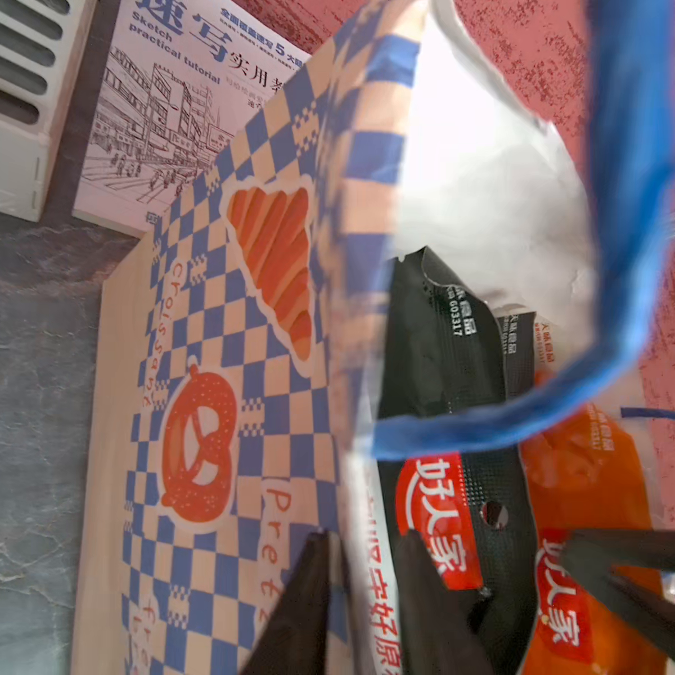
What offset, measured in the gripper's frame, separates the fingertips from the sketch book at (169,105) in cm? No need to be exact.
17 cm to the left, 11 cm up and 31 cm forward in the gripper frame.
